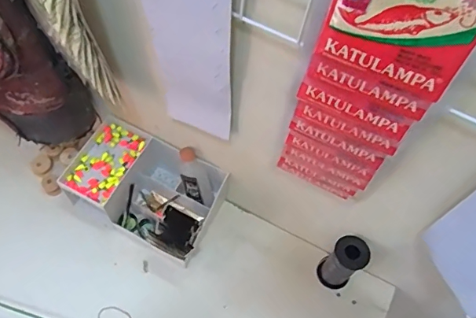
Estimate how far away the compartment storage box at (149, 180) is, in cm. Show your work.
Edges: (80, 150), (212, 220)
Actual size: about 24.7 cm
Apparent size = sqrt((212 - 80)^2 + (220 - 150)^2) = 149 px
Focal length: about 450 px
Distance = focal length * actual size / apparent size = 450 * 24.7 / 149 = 74.6 cm
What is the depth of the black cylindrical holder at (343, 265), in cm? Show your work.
Edges: (364, 240), (321, 283)
Actual size: about 9.1 cm
Apparent size = sqrt((364 - 321)^2 + (283 - 240)^2) = 61 px
Distance = focal length * actual size / apparent size = 450 * 9.1 / 61 = 67.1 cm
